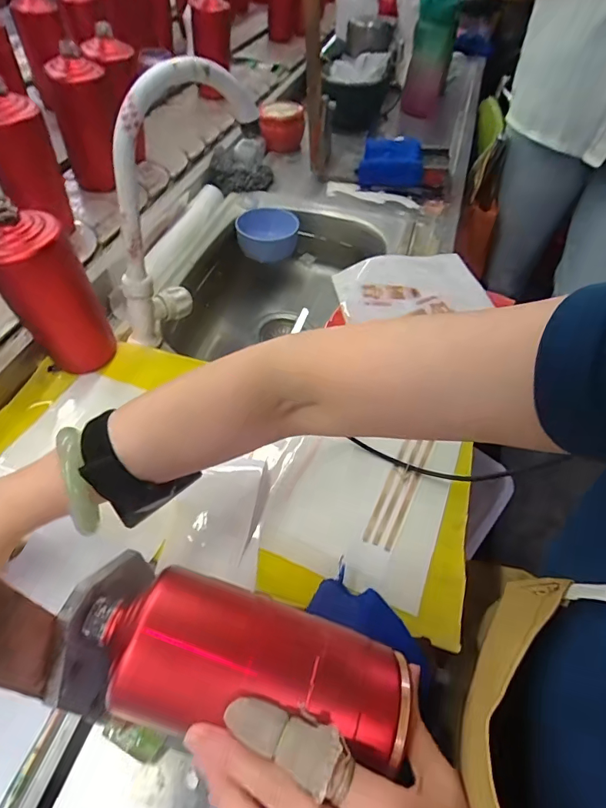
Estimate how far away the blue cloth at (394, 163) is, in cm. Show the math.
Edges: (358, 166), (423, 165)
Real span ~ 13.1 cm
Span in the image = sqrt((423 - 358)**2 + (166 - 165)**2) = 65 px
Focal length ~ 450 px
Distance from the camera = focal length * real span / span in the image = 450 * 13.1 / 65 = 90.7 cm
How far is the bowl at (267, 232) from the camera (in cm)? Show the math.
Edges: (234, 228), (299, 228)
Real span ~ 12.1 cm
Span in the image = 299 - 234 = 65 px
Distance from the camera = focal length * real span / span in the image = 450 * 12.1 / 65 = 83.8 cm
